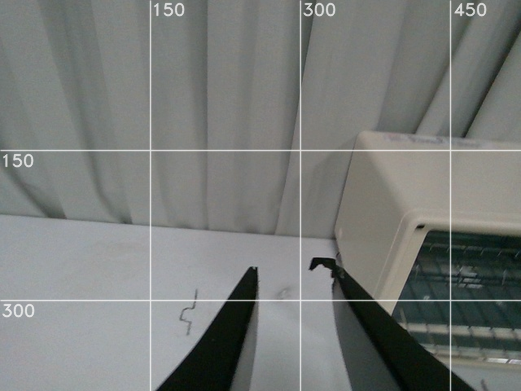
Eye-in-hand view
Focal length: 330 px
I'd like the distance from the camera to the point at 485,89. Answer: Roughly 16.4 inches.
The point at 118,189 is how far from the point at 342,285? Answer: The distance is about 19.9 inches.
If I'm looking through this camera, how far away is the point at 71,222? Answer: Looks like 22.3 inches.
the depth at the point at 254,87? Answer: It's 16.3 inches away.
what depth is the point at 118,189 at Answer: It's roughly 20.7 inches from the lens.
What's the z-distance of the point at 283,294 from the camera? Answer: Somewhere near 18.2 inches.
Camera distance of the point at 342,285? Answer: About 3.5 inches.
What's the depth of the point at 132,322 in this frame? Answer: Approximately 16.2 inches.
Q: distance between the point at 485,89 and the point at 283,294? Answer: Around 15.0 inches, point to point.
